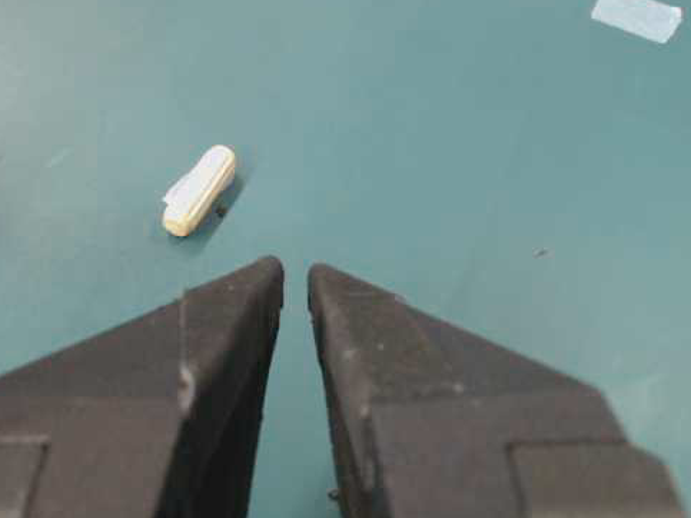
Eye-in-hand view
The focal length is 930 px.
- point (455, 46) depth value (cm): 25.9
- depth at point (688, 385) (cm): 22.1
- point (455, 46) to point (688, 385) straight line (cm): 10.9
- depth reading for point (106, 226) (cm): 20.5
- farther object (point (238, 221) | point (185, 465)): point (238, 221)
